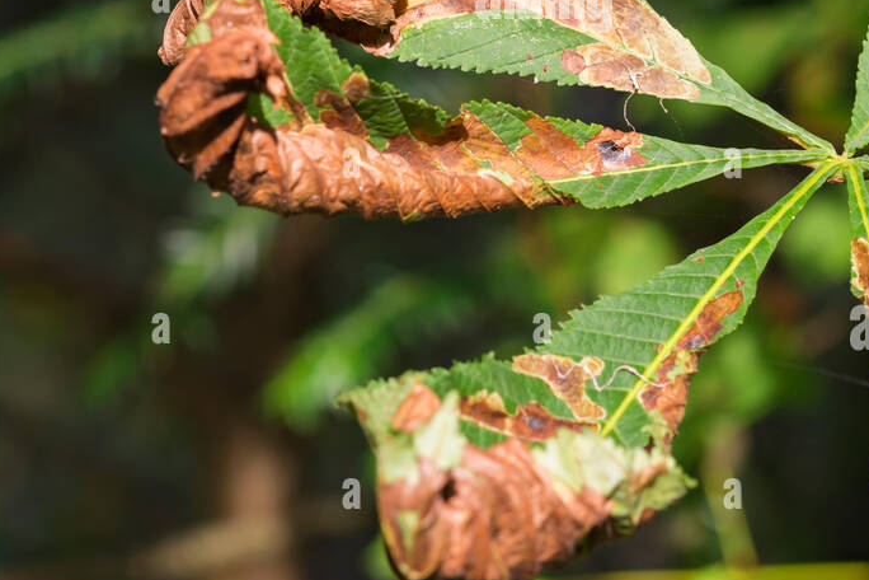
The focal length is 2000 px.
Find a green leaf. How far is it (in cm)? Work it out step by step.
Position in the image: (554, 426)
Edge pixels: (391, 553), (822, 176)
Apparent span = √((822 − 391)² + (553 − 176)²) = 573 px
True span ≈ 9.1 cm
Distance from the camera = focal length × true span ÷ apparent span = 2000 × 9.1 ÷ 573 = 31.8 cm
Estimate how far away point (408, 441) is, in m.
0.308
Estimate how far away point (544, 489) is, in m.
0.312
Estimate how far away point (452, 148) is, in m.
0.354
